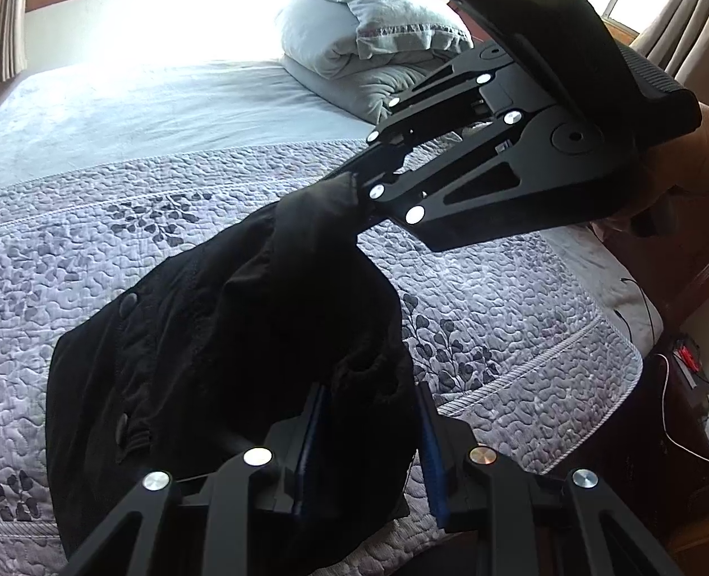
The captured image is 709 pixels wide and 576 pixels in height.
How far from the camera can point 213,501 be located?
0.061 meters

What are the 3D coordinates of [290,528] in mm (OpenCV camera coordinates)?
(-15, 54, 63)

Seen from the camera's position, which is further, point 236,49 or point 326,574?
point 236,49

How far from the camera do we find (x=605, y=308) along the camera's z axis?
65.2 centimetres

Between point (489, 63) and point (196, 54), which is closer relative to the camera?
point (489, 63)

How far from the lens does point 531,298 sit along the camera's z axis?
0.575 metres

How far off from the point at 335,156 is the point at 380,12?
0.505 metres

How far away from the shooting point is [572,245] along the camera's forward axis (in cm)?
79.9

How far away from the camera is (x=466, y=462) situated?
0.241 feet

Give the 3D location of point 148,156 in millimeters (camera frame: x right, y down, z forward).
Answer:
(-427, -273, 581)

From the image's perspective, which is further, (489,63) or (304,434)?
(489,63)

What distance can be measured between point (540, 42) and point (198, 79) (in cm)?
119.5

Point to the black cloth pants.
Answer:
(235,348)

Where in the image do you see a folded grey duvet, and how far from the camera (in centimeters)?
[370,50], 80.3 centimeters

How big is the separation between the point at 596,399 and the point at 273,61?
1522 millimetres

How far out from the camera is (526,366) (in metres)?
0.475

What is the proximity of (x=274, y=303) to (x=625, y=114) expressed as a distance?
0.449 ft

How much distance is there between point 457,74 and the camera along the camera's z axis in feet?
0.461

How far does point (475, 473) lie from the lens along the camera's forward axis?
0.228 feet
